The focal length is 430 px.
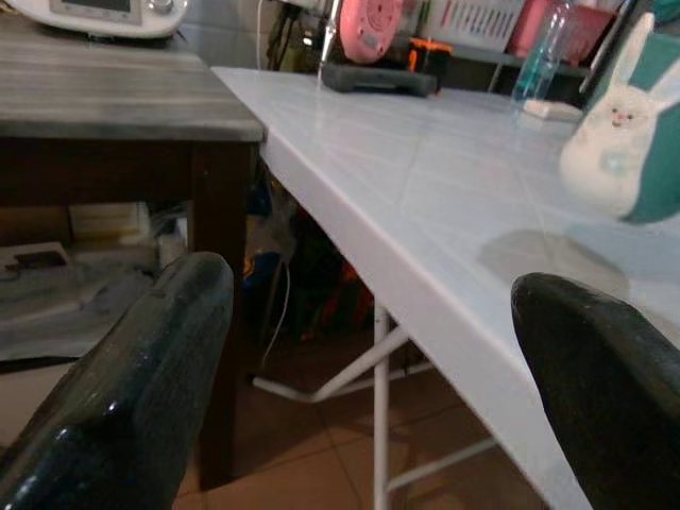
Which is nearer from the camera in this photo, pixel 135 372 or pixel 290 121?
pixel 135 372

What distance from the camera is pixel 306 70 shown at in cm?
85.4

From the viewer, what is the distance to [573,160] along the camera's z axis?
27.7 cm

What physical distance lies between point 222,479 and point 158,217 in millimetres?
638

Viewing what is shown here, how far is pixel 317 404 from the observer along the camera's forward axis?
3.502 ft

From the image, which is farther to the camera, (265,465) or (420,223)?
(265,465)

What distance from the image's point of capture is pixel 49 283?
0.85m

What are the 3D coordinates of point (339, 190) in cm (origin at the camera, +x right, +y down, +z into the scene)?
(-0.4, -5.2, 35.0)

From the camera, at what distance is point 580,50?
1002 millimetres

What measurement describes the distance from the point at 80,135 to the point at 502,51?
892mm

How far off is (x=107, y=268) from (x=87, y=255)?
0.197 ft

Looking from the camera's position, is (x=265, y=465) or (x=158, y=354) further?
(x=265, y=465)

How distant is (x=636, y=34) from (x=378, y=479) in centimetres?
76.6

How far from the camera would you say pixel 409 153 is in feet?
1.53

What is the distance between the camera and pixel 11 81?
443mm

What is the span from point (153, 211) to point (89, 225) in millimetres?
165

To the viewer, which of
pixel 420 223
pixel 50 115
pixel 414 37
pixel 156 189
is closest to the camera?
pixel 420 223

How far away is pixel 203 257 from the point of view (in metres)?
0.09

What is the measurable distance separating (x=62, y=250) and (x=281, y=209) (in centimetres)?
46.0

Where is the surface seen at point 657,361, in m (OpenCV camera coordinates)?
(0.047, 0.016, 0.064)

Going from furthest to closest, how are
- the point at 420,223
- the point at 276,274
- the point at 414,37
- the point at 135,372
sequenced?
1. the point at 276,274
2. the point at 414,37
3. the point at 420,223
4. the point at 135,372

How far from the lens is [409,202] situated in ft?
1.16

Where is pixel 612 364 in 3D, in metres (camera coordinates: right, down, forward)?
(0.043, 0.017, 0.068)
